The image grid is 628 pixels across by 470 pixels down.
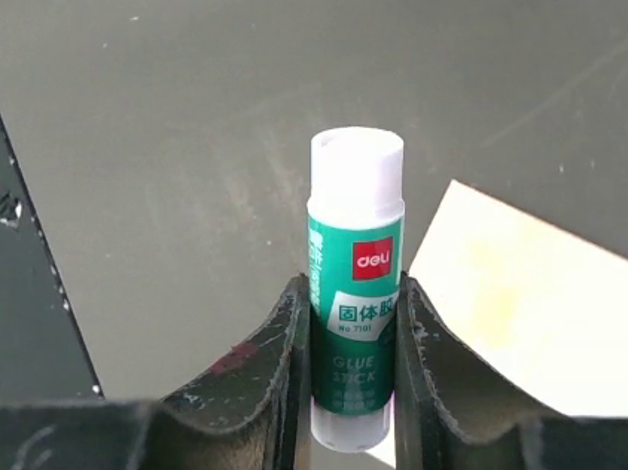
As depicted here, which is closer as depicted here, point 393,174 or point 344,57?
point 393,174

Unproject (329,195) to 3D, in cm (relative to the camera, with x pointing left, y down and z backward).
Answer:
(-0.3, -0.7, -11.0)

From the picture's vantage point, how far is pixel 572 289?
0.30 metres

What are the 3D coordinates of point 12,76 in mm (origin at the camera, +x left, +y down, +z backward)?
(182, -96, -367)

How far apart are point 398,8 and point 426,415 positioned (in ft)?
0.91

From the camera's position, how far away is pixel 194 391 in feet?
0.28

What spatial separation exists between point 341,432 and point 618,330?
22.8cm

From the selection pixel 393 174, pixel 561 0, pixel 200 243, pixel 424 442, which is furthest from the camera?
pixel 200 243

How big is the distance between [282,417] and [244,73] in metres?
0.28

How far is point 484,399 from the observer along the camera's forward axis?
8.2 cm

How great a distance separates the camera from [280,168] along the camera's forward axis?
1.104 ft

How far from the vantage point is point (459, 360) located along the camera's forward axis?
0.10 meters

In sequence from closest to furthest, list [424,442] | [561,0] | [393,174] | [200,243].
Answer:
1. [424,442]
2. [393,174]
3. [561,0]
4. [200,243]

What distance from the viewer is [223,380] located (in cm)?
8.9

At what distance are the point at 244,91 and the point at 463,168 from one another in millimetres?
132

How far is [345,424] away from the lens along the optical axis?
0.440 feet

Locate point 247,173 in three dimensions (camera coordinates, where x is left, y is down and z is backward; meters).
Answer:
(0.037, -0.036, -0.341)

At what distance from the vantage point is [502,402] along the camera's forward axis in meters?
0.08

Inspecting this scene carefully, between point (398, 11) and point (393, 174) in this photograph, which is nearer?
point (393, 174)

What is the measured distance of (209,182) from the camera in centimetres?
34.6

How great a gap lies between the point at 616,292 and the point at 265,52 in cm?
23.6

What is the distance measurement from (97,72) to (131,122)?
3.7 centimetres

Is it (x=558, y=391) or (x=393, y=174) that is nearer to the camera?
(x=393, y=174)
